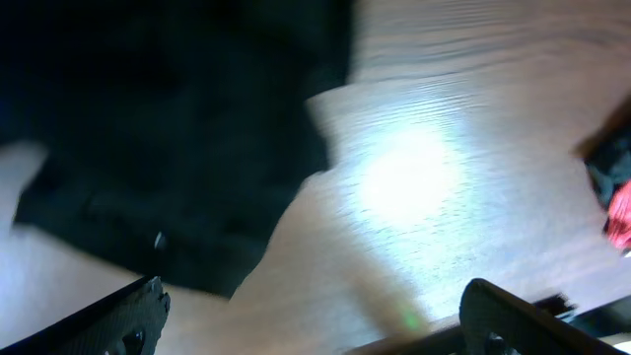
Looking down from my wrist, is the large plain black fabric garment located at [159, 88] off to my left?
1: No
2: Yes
2
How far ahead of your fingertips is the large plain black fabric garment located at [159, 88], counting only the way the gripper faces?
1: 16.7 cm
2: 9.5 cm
2
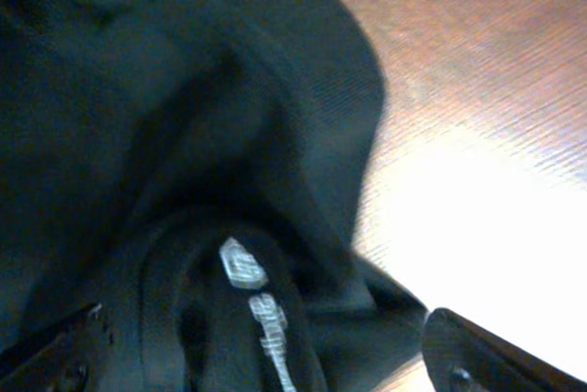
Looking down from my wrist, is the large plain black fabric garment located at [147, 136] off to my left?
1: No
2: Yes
2
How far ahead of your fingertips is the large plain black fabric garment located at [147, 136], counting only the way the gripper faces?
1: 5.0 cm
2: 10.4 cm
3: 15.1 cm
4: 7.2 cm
4
